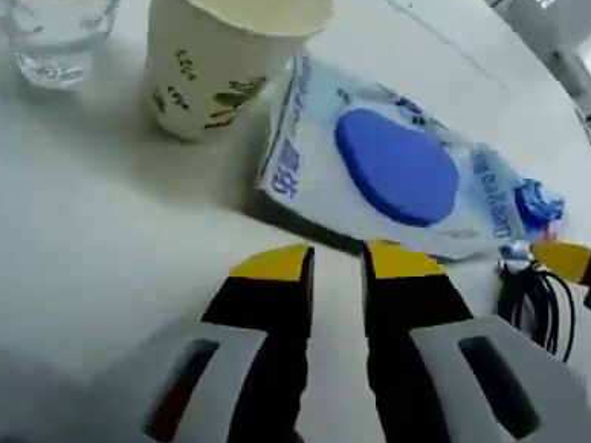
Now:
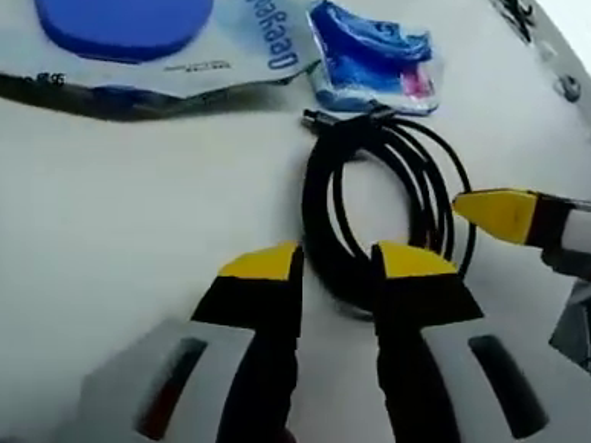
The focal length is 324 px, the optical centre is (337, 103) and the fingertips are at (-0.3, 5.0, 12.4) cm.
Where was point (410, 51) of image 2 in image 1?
[552, 214]
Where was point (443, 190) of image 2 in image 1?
[557, 318]
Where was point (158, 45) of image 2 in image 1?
[438, 215]
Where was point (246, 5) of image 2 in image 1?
[474, 177]
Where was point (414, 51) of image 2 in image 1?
[552, 212]
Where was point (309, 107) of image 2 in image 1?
[498, 257]
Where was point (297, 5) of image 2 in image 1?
[509, 185]
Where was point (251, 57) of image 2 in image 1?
[485, 227]
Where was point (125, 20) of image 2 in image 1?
[416, 191]
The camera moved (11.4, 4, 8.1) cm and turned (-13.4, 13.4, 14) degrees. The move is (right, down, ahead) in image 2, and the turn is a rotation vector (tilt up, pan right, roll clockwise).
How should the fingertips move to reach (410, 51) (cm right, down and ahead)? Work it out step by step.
Same point in image 1: (552, 214)
Lens distortion: too large to triangulate
Depth by eye ≈ 26.4 cm
Right of the camera ≈ 6.0 cm
Down from the camera ≈ -4.4 cm
From the fingertips = (right, down, depth) − fingertips = (6.0, -4.4, 26.4) − (-0.3, 5.0, 12.4) = (6.3, -9.4, 14.0) cm
Between the fingers? no
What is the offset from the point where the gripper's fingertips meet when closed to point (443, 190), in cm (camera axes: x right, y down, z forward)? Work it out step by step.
Same point in image 1: (557, 318)
Lens distortion: too large to triangulate
Depth by eye ≈ 19.3 cm
Right of the camera ≈ 6.7 cm
Down from the camera ≈ 5.5 cm
From the fingertips = (right, down, depth) − fingertips = (6.7, 5.5, 19.3) − (-0.3, 5.0, 12.4) = (7.0, 0.5, 6.9) cm
Between the fingers? no
